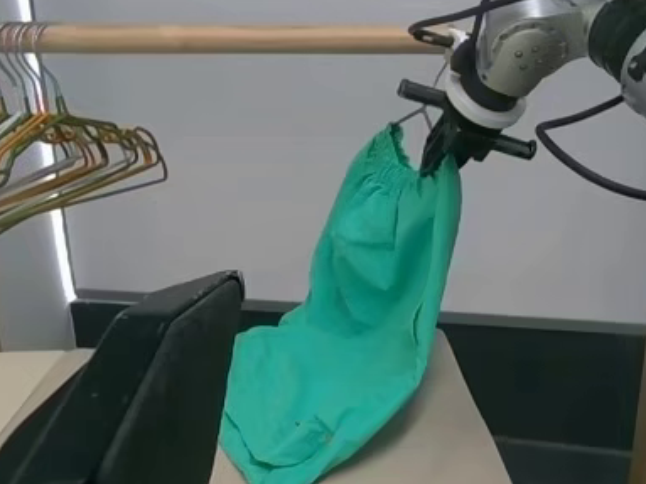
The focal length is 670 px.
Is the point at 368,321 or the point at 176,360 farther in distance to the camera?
the point at 368,321

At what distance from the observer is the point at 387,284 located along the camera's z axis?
1.975 ft

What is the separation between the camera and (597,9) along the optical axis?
15.58 inches

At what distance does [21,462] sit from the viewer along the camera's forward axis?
6.4 centimetres

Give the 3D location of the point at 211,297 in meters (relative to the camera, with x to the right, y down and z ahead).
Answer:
(-0.015, 0.008, 0.092)

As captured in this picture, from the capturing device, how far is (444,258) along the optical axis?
0.532 metres

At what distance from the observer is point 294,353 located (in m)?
0.633

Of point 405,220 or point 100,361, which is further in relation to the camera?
point 405,220

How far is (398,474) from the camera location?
452 mm

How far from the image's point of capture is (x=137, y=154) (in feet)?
2.558

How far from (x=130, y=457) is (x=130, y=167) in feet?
2.441

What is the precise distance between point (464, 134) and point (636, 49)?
0.162 metres

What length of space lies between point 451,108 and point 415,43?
0.376 feet

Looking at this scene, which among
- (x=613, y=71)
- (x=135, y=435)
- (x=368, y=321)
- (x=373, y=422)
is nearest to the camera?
(x=135, y=435)

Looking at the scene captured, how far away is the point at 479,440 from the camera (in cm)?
48.0

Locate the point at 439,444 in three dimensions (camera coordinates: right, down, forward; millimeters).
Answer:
(86, 150, 482)

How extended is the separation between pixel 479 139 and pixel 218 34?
11.75 inches
